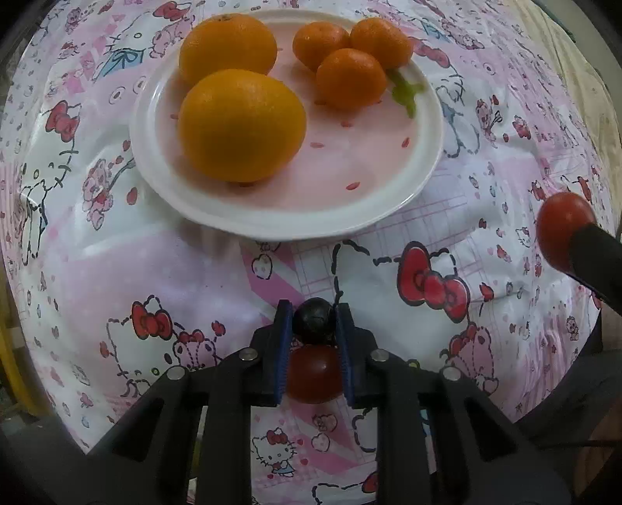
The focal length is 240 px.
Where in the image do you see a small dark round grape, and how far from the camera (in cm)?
(313, 321), 10.9 cm

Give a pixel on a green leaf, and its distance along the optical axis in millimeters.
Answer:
(404,93), 136 millimeters

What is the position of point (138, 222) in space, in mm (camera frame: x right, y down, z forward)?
(-95, -15, 105)

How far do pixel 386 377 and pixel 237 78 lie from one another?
0.423 ft

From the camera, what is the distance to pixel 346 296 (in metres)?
0.13

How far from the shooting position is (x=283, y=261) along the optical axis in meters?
0.12

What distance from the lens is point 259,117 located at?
85 mm

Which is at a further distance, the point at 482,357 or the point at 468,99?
the point at 468,99

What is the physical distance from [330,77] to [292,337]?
147mm

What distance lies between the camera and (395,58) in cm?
11.3

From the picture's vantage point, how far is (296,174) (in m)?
0.13

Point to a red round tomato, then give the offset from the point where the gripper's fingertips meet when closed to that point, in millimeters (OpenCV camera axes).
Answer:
[311, 375], offset (0, 23, -32)

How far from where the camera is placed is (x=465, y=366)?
11.8 cm

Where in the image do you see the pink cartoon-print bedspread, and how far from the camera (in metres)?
(156, 264), 0.105 metres

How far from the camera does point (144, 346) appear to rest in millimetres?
95

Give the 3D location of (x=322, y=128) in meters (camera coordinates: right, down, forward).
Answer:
(0.006, -0.076, 0.137)

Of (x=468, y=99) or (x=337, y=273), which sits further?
(x=468, y=99)

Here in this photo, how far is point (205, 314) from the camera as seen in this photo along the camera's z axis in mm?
112

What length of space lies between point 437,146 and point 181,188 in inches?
5.61

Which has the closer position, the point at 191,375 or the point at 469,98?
the point at 191,375

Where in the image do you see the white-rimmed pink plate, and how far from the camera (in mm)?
(389, 202), 111 mm

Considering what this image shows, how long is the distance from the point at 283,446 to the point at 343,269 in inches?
4.38
